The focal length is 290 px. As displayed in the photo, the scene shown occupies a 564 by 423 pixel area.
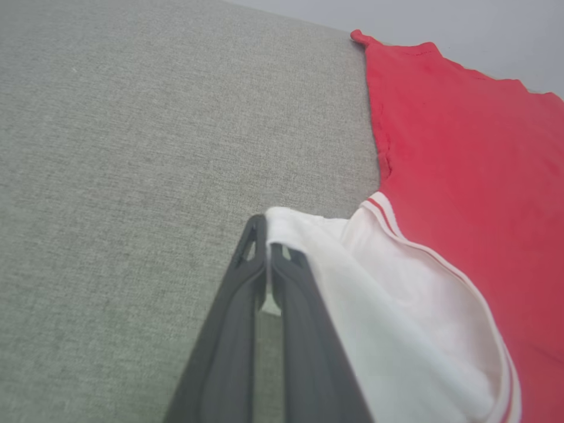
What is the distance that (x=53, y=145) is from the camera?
16.4cm

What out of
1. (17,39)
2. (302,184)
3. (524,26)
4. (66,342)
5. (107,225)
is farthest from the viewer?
(524,26)

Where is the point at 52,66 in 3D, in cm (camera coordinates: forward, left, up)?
(20.4, 17.3, 11.0)

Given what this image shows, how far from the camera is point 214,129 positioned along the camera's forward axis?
194 millimetres

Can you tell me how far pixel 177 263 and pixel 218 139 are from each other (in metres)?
0.088

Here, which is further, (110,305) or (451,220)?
(451,220)

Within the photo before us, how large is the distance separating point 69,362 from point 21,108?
0.164 meters

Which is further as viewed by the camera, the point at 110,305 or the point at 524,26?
the point at 524,26

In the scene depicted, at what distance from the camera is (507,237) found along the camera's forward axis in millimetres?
197

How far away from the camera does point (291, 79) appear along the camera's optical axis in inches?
9.80

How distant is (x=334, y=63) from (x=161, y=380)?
0.971 ft

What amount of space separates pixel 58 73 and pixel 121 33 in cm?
7.8

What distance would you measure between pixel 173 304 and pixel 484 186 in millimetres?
234

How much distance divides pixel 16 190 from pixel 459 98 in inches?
14.69

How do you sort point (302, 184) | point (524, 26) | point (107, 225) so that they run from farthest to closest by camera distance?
point (524, 26) → point (302, 184) → point (107, 225)

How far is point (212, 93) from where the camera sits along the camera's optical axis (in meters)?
0.216

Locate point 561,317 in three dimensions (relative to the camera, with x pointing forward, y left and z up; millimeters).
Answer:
(167, -168, -64)

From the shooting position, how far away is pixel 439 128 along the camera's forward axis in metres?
0.252

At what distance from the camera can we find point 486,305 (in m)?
0.158

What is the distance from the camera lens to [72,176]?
0.510ft

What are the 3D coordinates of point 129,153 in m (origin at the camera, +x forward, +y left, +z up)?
(0.171, 0.093, 0.036)

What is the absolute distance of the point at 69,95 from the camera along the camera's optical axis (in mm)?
188

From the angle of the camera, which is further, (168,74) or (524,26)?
(524,26)
